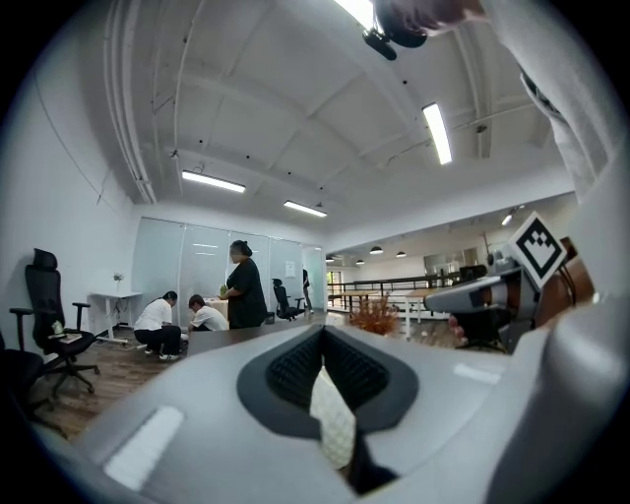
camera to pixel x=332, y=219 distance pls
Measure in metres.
5.35

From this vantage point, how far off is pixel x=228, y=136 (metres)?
2.13

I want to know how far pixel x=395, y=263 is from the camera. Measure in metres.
5.26

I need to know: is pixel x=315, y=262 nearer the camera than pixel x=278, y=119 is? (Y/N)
N

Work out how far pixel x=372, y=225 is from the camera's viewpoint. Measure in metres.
4.12

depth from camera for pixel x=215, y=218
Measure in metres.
3.13

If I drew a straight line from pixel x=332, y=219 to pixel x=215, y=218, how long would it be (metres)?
3.75

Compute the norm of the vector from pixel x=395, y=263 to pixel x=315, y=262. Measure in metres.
3.02

